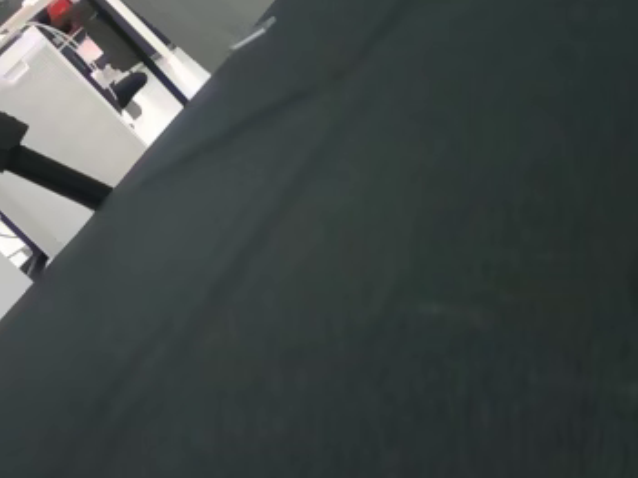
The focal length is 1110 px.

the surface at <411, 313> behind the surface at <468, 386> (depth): 4.5 cm
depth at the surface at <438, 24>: 49.5 cm
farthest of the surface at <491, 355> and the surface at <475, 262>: the surface at <475, 262>
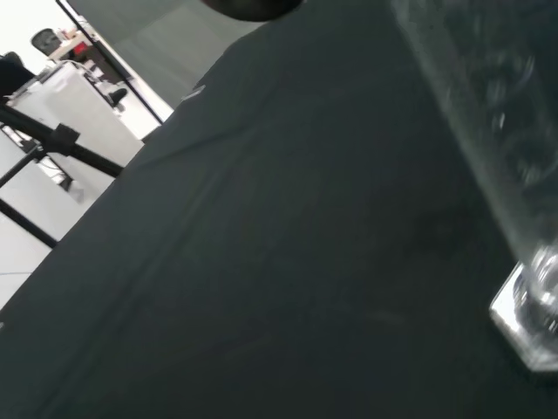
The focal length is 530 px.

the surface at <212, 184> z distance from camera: 49.1 cm
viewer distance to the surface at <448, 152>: 31.7 cm
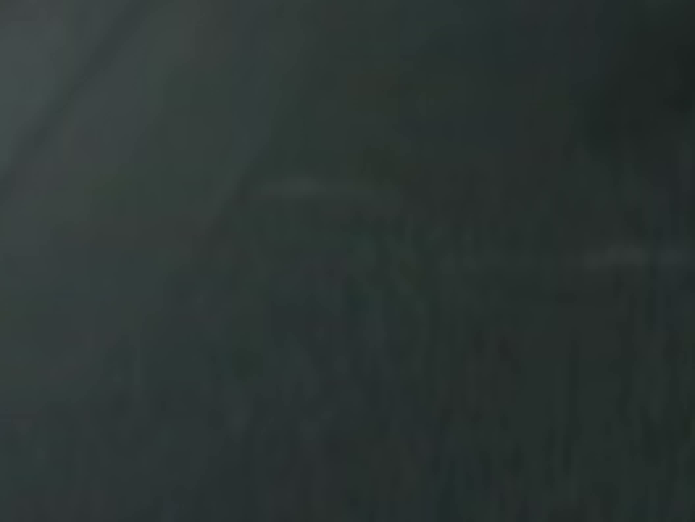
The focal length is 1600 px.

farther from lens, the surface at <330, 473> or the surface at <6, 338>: the surface at <6, 338>
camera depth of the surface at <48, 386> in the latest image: 30.1 cm
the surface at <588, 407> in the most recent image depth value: 19.6 cm
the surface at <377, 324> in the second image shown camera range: 25.1 cm
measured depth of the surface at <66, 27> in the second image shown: 641.2 cm
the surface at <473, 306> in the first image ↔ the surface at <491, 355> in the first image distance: 2.5 cm
